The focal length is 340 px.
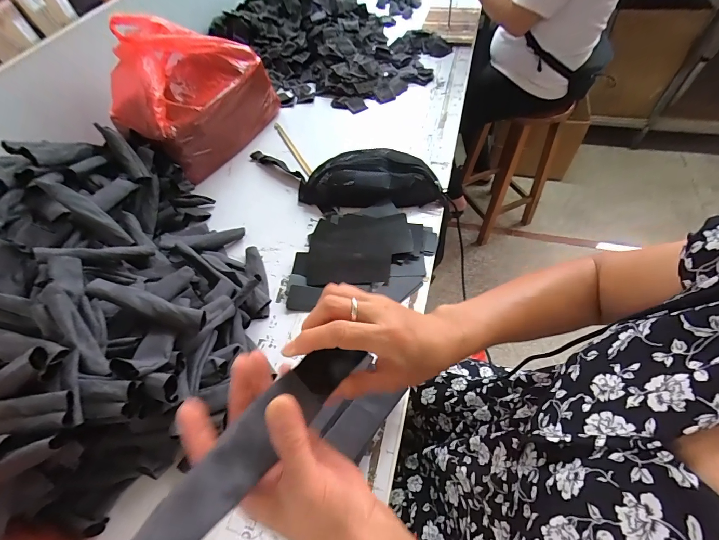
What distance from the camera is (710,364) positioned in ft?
0.661

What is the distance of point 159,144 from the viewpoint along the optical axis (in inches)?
27.32

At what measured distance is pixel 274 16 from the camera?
42.85 inches

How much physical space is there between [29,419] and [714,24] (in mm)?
2428

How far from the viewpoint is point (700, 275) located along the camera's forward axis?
0.839 feet

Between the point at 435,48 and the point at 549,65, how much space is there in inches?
13.62

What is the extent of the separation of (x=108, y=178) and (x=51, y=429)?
0.502 meters

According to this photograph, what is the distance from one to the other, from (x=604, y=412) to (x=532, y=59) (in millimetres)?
1073

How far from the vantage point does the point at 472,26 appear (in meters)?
1.156

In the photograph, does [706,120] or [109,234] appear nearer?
[109,234]

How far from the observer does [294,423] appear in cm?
22.1

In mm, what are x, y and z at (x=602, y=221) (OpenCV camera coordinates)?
(1287, -258, 1771)

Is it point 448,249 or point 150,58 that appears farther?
point 448,249

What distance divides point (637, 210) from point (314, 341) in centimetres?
215.6

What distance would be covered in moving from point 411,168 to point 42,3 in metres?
2.495

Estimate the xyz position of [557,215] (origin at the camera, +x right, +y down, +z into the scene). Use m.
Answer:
(1.032, -0.284, 1.747)

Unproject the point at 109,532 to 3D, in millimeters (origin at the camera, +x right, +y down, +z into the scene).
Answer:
(-318, 334, 433)

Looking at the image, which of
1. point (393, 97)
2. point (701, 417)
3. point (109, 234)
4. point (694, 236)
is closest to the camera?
point (701, 417)

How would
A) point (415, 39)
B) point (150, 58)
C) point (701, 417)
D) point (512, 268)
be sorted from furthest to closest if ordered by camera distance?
1. point (512, 268)
2. point (415, 39)
3. point (150, 58)
4. point (701, 417)

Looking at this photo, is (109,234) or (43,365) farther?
(109,234)

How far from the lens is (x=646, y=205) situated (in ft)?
5.758

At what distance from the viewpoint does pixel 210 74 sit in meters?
0.771

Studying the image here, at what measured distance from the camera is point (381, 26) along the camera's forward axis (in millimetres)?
1185
